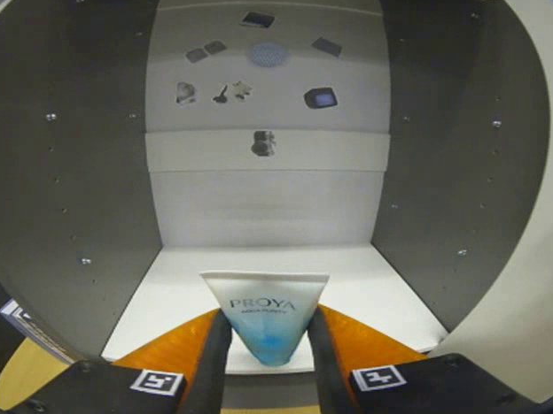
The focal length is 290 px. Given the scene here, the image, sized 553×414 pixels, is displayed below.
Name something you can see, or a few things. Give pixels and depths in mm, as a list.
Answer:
- open cabinet (48,175): 183 mm

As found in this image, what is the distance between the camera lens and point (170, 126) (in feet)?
1.29

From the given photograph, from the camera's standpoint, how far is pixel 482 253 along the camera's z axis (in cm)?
21.9

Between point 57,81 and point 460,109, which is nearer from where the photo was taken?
point 57,81

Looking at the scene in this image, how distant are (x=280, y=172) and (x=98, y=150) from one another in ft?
0.85

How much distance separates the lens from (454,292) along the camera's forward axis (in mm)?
257

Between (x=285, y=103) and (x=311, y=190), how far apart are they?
156mm

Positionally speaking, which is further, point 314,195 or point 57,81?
point 314,195

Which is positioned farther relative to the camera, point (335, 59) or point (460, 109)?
point (335, 59)

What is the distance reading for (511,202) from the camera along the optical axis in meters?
0.18

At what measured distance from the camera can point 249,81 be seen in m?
0.38

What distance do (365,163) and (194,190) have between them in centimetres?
26.9

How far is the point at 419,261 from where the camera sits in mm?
337

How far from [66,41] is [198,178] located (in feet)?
0.97

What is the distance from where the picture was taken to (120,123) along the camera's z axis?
1.015 feet

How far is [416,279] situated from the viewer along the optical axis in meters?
0.34

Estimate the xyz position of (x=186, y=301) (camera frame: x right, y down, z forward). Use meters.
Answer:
(-0.113, 0.137, 0.337)

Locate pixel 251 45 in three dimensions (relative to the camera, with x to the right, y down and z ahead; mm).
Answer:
(-35, -271, 361)
